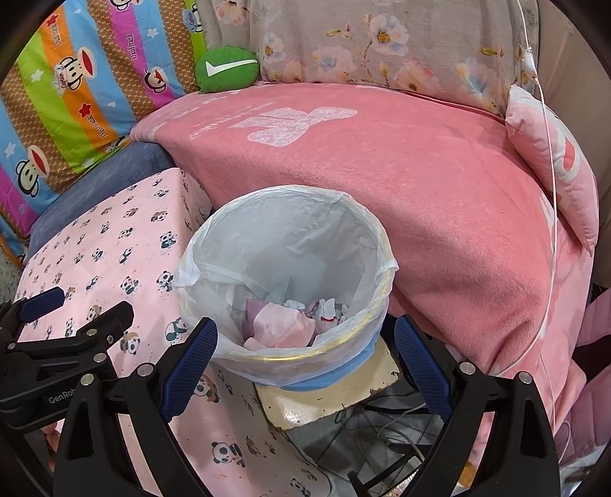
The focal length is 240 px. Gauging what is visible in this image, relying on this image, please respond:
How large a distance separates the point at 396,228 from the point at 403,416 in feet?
2.54

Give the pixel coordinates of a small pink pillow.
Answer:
(573, 191)

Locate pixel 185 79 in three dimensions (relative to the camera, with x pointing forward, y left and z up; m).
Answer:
(0.856, 0.640, 0.933)

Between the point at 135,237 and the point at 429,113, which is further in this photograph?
the point at 429,113

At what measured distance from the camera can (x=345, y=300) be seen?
16.27 inches

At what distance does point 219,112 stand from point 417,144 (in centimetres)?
59.7

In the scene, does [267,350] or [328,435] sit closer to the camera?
[267,350]

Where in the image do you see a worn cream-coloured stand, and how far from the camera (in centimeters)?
[328,393], 37.2 centimeters

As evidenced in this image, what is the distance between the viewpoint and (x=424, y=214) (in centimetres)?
25.3

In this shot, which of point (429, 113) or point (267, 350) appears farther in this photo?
point (429, 113)

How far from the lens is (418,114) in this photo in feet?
1.55

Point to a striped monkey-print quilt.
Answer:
(76,77)

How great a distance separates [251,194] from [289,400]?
34.8 centimetres

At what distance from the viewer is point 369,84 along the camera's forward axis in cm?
73.4

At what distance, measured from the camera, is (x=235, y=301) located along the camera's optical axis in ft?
1.18

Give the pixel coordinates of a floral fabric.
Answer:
(382, 38)

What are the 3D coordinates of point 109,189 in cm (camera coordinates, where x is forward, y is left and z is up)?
(57.2, 67.1, 23.3)

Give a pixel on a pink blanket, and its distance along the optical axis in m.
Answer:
(401, 172), 0.305 m

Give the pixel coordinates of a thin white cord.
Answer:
(551, 153)

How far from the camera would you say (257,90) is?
803 millimetres

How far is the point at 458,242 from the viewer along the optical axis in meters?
0.23

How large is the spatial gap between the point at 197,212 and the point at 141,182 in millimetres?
185

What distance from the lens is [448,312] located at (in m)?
0.27
